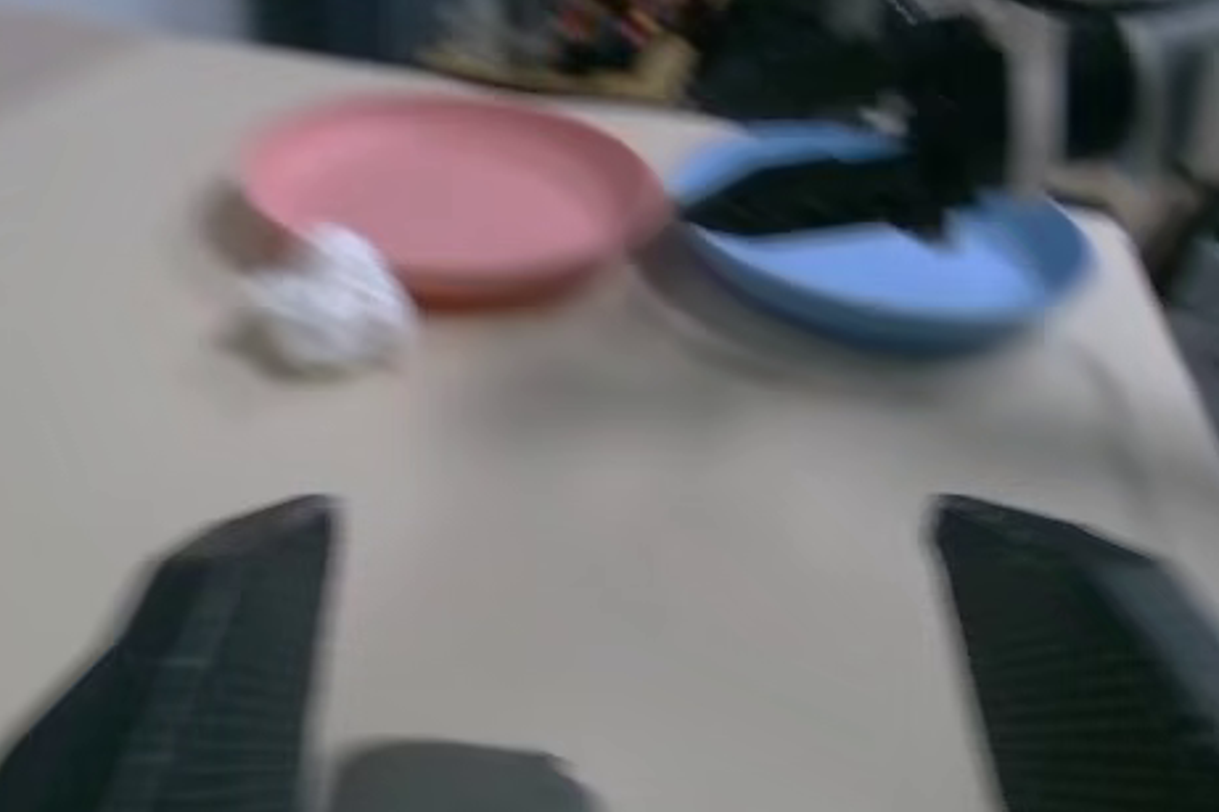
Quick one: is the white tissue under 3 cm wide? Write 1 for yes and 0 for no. 0
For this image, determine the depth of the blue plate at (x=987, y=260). The blue plate at (x=987, y=260) has a depth from the camera of 49.8 cm.
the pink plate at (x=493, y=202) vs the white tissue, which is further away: Of the pink plate at (x=493, y=202) and the white tissue, the more remote from the camera is the pink plate.
